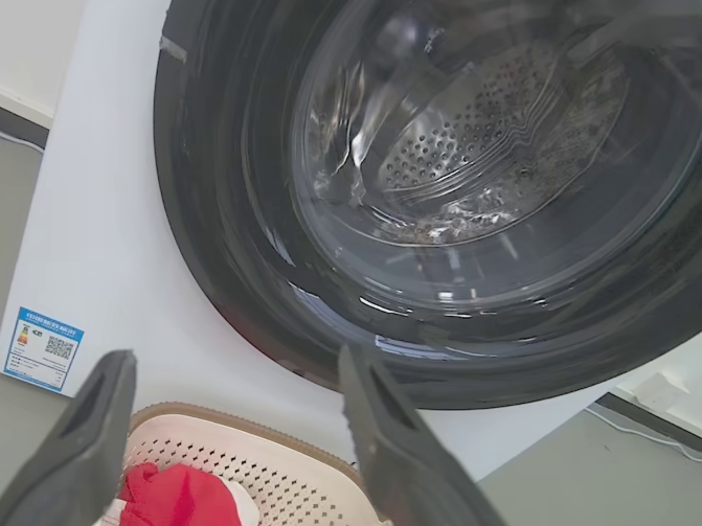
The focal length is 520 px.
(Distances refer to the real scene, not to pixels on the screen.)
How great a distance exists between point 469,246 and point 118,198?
303mm

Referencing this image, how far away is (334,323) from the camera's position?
439mm

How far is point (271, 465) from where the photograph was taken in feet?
1.618

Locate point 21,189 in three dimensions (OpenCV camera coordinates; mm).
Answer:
(-535, -124, 747)

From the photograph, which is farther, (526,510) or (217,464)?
(526,510)

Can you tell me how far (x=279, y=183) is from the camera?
393mm

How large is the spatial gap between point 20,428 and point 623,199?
0.601 meters

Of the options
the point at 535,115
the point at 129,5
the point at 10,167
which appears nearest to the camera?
the point at 129,5

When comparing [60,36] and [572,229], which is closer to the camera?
[572,229]

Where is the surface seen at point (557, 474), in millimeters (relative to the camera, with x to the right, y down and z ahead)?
(361, 378, 971)

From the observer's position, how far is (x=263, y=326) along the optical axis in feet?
1.412

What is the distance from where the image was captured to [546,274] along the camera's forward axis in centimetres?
48.6

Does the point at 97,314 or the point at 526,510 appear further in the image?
the point at 526,510

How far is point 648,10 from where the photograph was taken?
1.234ft

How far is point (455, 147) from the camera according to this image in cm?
43.8

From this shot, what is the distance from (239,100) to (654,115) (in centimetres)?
30.9

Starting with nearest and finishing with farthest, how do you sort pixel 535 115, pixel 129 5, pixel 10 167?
pixel 129 5, pixel 535 115, pixel 10 167

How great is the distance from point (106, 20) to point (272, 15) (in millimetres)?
113

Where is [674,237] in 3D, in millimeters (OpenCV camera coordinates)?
(246, -19, 447)

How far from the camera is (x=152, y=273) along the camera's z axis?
1.402ft

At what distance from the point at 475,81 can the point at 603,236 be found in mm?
175

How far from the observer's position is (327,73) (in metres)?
0.371

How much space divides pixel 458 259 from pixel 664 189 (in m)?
0.160
